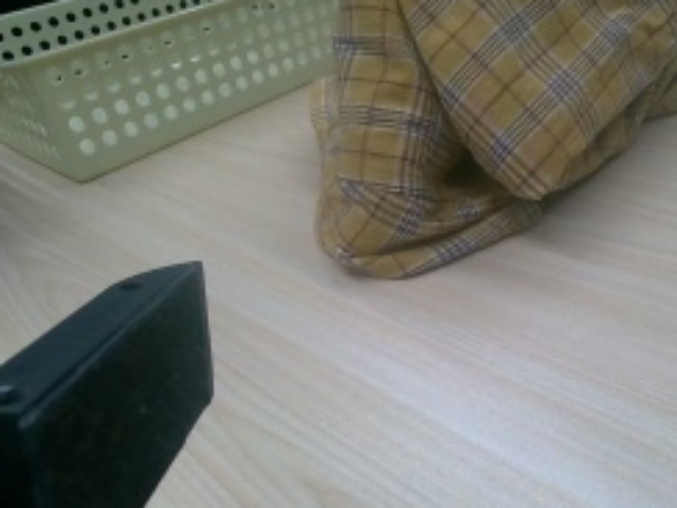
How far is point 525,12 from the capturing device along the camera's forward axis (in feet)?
0.79

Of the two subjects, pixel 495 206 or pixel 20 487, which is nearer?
pixel 20 487

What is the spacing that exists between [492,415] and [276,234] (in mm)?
161

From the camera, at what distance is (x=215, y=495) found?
19.2 centimetres

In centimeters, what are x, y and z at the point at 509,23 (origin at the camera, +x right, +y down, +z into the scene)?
(7.1, -9.6, 24.0)

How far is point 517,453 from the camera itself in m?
0.18

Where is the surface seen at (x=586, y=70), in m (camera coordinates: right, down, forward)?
(0.106, -0.078, 0.243)

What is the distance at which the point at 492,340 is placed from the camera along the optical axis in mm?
217

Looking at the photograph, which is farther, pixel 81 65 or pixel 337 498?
pixel 81 65

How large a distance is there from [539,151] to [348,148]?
0.261ft

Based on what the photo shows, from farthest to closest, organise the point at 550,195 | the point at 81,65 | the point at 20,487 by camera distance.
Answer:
the point at 81,65 > the point at 550,195 > the point at 20,487

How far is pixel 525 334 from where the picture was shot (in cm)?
21.5

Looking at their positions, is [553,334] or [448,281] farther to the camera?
[448,281]

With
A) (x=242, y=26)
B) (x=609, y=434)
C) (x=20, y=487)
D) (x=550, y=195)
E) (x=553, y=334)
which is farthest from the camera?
(x=242, y=26)

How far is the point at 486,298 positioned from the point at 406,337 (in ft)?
0.12

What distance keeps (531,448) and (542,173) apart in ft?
0.37

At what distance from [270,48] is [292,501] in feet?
1.24

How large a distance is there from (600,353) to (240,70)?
0.36 m

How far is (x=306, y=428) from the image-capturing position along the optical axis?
204mm

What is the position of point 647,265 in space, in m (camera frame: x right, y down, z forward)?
(0.126, 0.005, 0.230)

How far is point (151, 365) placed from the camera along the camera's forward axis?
0.08 meters

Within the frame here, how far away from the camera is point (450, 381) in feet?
0.68

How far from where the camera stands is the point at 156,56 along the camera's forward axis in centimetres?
42.1
